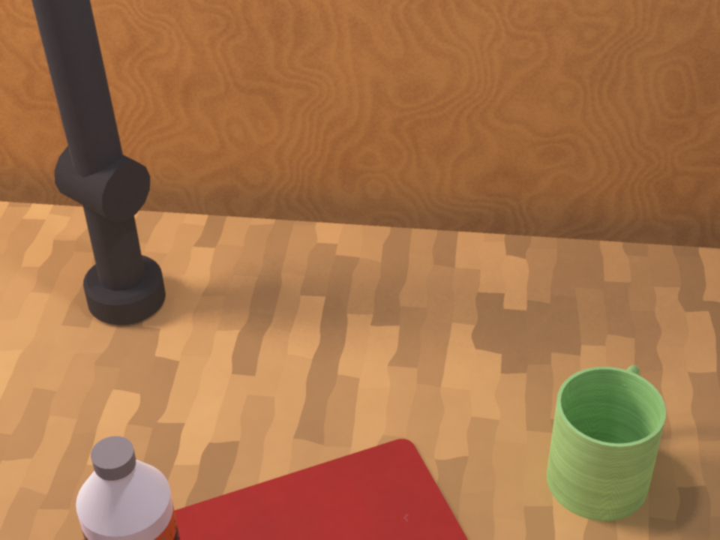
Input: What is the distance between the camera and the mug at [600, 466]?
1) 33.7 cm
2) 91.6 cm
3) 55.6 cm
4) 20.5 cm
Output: 2
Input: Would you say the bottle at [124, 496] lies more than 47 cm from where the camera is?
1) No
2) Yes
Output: 2
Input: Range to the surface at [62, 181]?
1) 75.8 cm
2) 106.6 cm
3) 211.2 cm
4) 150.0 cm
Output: 2
